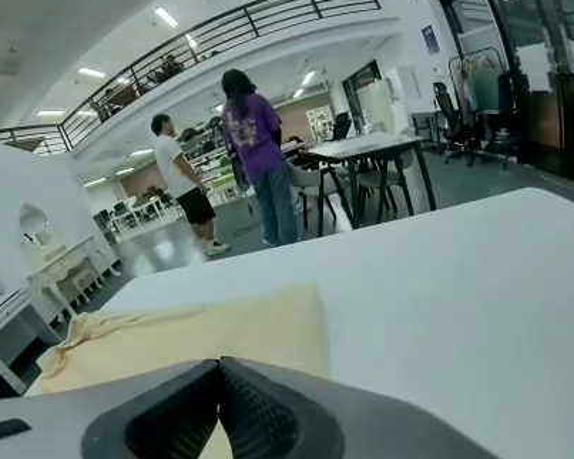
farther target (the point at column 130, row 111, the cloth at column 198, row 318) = The point at column 130, row 111
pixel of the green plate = Not found
